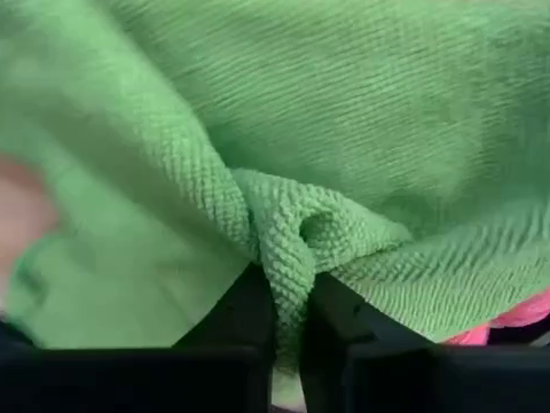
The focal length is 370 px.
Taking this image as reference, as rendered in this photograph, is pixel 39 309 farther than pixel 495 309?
Yes

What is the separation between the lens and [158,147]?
10.1 centimetres

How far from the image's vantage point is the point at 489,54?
104mm

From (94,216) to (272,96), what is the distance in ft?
0.257

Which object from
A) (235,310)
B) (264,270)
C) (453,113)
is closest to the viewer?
(235,310)

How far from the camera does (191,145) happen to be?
102mm

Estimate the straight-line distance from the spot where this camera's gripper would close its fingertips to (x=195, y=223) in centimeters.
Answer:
3.3

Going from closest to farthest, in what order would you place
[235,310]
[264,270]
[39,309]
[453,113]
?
[235,310]
[264,270]
[453,113]
[39,309]

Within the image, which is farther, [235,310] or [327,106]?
[327,106]

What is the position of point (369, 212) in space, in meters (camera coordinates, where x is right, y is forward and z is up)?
(0.027, 0.107, -0.002)

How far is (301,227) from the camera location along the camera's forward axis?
95 mm

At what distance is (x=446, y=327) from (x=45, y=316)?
16.3 cm

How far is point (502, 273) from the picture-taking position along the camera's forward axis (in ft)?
0.360

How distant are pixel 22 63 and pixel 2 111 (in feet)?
0.070

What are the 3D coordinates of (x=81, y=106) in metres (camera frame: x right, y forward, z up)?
(-0.057, 0.105, 0.030)

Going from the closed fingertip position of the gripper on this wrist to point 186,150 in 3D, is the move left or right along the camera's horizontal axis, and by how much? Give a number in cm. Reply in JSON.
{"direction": "left", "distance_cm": 2.8}

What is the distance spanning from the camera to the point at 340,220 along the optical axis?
0.097 m

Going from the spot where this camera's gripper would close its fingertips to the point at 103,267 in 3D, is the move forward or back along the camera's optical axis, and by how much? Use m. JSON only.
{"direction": "forward", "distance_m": 0.036}

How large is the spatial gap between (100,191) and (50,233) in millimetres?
38

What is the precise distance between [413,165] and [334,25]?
0.048 meters

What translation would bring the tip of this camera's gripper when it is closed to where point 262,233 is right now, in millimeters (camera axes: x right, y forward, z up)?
(-6, -16, 12)

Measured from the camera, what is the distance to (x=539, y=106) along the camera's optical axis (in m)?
0.106

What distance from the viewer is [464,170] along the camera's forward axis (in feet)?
0.383

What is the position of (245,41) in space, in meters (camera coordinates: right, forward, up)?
(-0.008, 0.101, 0.045)

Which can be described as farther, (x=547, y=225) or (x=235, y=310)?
(x=547, y=225)

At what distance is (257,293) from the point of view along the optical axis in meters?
0.078
